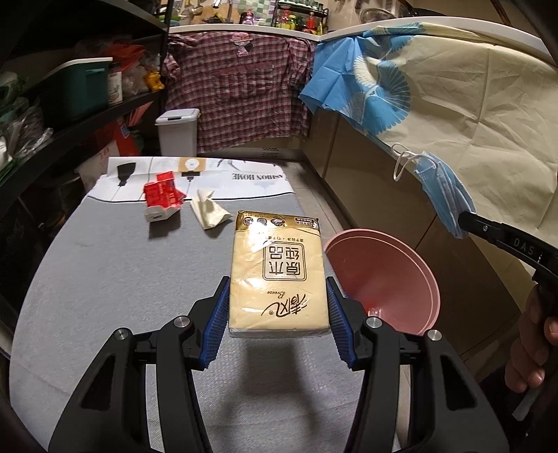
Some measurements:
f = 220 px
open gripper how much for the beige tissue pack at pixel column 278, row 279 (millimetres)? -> 49 millimetres
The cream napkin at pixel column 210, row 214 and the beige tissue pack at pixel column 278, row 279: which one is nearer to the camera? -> the beige tissue pack
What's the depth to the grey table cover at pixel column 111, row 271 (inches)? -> 8.6 inches
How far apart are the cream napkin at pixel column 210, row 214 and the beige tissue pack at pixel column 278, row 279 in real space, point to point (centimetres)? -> 23.0 centimetres
